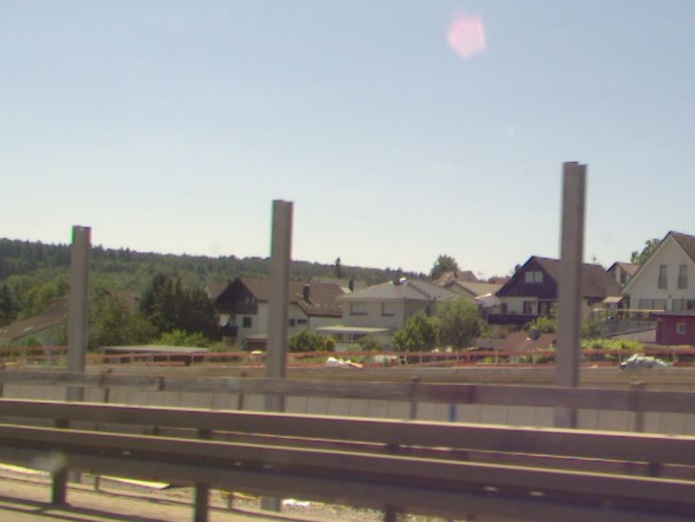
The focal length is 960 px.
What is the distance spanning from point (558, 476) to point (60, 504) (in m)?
5.30

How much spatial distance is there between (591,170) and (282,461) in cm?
612

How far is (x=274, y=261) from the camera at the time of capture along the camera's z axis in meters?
14.7

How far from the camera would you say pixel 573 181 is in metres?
11.3

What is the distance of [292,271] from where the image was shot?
14.8m

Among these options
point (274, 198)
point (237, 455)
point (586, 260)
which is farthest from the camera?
point (274, 198)

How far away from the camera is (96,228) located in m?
18.3

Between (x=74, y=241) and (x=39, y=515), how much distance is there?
9.99 meters

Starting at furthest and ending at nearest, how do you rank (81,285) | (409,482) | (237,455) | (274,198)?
(81,285) > (274,198) > (237,455) > (409,482)

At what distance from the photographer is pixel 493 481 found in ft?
18.8

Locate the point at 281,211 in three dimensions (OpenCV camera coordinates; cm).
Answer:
(-92, -69, 1475)

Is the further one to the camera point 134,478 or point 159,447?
point 134,478

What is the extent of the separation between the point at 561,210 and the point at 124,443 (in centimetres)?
567

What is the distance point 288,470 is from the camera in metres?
7.04

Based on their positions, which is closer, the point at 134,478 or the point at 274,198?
the point at 134,478

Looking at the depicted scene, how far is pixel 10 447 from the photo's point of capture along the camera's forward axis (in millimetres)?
9388

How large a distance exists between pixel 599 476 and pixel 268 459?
240cm

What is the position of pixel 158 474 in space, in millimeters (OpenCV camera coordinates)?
(-1444, 1623, 7858)

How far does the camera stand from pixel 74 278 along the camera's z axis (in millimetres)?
18093

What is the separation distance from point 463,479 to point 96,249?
1355 cm

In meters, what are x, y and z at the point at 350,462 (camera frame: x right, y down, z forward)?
(0.03, 1.32, 6.53)

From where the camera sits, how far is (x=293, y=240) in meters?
14.8

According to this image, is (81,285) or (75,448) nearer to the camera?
(75,448)
